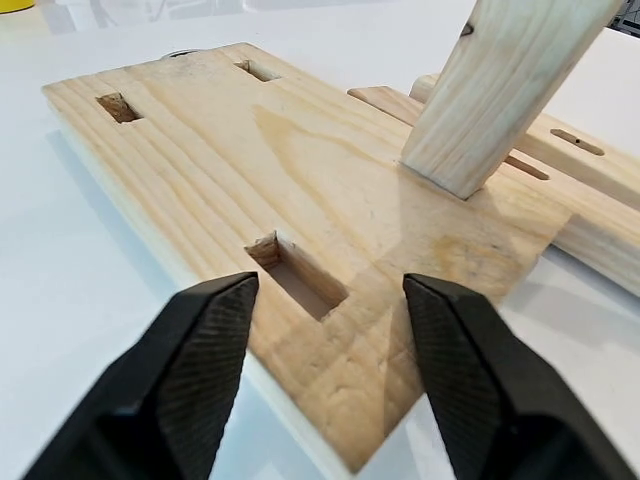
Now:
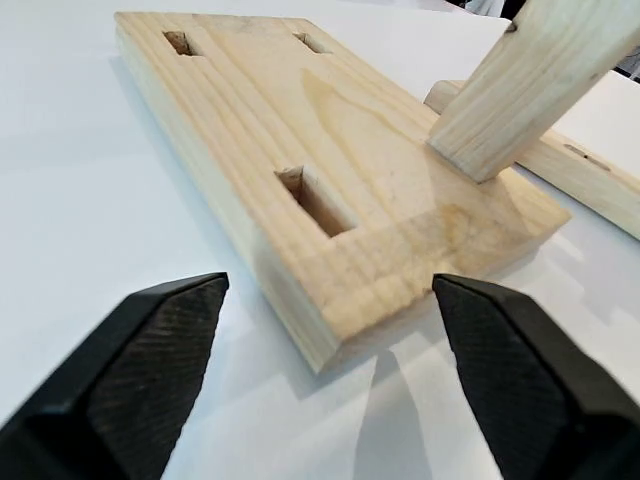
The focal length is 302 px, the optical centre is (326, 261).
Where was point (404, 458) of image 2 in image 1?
out of view
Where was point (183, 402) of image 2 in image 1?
on the gripper
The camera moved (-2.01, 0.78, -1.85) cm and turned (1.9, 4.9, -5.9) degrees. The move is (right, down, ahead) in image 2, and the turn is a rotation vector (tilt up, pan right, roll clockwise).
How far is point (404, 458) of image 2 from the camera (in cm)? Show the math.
Same point in image 1: out of view, so can't triangulate
Depth ≈ 9.6 cm
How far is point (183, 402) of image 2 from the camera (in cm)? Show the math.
Same point in image 1: it moves with the camera, so can't triangulate
Depth ≈ 7.4 cm
